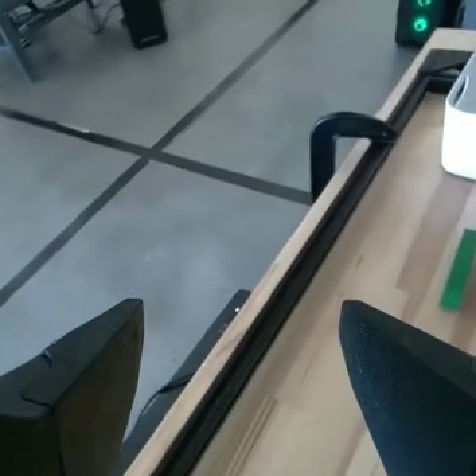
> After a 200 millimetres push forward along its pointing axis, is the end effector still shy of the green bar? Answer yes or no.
Yes.
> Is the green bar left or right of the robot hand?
right
